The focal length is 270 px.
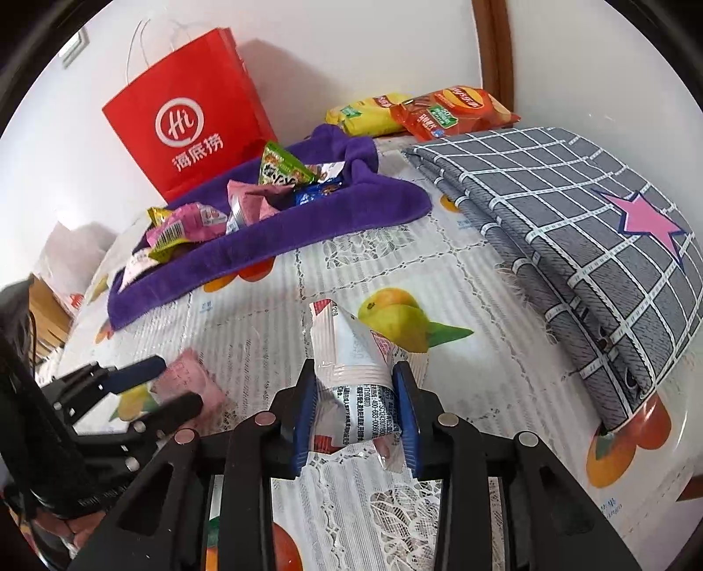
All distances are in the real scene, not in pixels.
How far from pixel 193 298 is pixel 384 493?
0.239 metres

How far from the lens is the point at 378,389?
9.7 centimetres

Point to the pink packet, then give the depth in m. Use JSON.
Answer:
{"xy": [195, 380], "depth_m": 0.167}

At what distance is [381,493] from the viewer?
0.360 ft

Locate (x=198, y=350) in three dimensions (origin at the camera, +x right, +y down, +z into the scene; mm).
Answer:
(-132, 43, 195)

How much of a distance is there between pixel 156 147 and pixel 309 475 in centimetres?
48.8

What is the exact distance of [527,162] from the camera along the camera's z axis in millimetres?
219

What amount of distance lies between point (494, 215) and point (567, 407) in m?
0.146

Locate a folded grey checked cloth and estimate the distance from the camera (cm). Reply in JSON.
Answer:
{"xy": [571, 219], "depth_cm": 15.1}

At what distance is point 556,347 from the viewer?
129 millimetres

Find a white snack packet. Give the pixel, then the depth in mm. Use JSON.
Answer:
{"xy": [346, 343], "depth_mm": 111}

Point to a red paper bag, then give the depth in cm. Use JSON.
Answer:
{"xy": [189, 128], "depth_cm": 29.4}

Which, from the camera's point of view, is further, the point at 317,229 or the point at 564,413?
the point at 317,229

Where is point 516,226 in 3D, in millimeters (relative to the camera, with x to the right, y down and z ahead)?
(111, -51, 159)

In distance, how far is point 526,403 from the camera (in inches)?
4.64

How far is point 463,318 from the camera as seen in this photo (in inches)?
6.34

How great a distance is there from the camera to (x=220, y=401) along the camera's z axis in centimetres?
16.1

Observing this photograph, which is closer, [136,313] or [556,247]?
[556,247]

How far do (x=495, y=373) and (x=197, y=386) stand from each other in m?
0.198

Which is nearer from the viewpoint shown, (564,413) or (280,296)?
(564,413)

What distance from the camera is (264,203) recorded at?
9.26 inches
